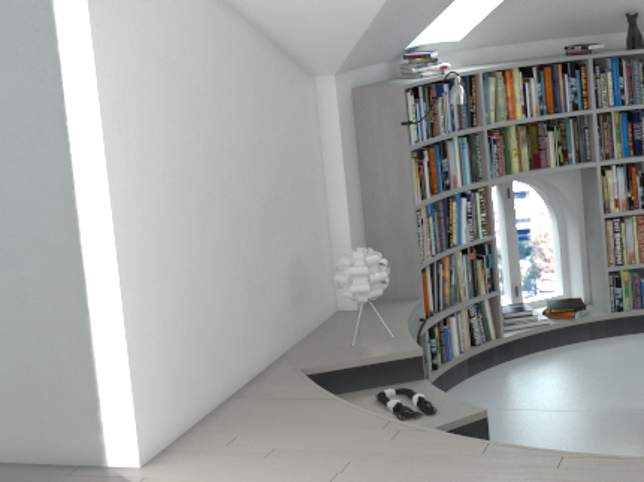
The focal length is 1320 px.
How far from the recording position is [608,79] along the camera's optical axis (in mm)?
9319

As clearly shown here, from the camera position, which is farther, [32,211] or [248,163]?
[248,163]

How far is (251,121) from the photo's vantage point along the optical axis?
23.5 ft

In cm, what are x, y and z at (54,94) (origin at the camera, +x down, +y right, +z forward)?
(-63, -116, 572)

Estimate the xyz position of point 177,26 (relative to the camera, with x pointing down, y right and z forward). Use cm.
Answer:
(-104, -70, 635)

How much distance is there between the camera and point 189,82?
6464 millimetres

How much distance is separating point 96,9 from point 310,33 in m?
1.91

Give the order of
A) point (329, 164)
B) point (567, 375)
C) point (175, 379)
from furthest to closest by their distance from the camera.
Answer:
point (567, 375) > point (329, 164) > point (175, 379)

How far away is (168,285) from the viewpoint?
6.24 metres

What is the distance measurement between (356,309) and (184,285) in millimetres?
2120

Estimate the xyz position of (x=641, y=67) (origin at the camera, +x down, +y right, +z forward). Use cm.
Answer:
(-123, 228, 932)

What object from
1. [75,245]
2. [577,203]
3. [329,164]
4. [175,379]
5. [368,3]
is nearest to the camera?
[75,245]

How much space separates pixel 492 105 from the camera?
905 centimetres

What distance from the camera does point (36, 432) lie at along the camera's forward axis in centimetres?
612

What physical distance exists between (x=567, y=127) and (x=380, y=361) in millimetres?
2928

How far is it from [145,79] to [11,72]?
2.02 feet

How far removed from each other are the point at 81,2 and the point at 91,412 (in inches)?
71.5

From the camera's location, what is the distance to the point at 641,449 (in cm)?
745

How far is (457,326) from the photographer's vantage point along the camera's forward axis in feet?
29.4

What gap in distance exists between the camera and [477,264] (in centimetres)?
913

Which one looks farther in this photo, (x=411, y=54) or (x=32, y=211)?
(x=411, y=54)

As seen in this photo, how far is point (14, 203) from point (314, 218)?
2.48 m

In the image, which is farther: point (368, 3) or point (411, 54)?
point (411, 54)
